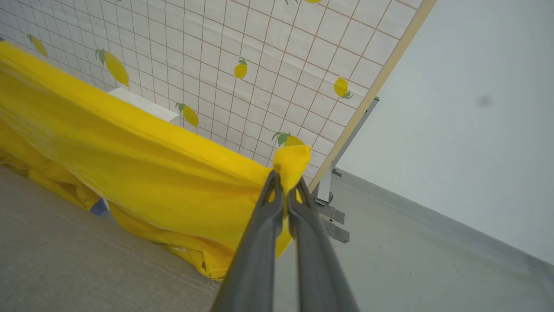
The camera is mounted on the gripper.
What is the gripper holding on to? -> a corner of yellow cloth
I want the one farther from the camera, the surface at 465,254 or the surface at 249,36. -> the surface at 465,254
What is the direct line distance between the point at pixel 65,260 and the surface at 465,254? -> ~42.6 inches
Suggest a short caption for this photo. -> Gripper pulling a yellow cloth
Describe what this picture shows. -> A gripper pinches the end of a stretched yellow cloth above a grey surface, with a white grid panel decorated with lemons behind it.
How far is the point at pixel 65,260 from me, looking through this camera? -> ~6.9 inches
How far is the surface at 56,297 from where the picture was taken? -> ~5.9 inches
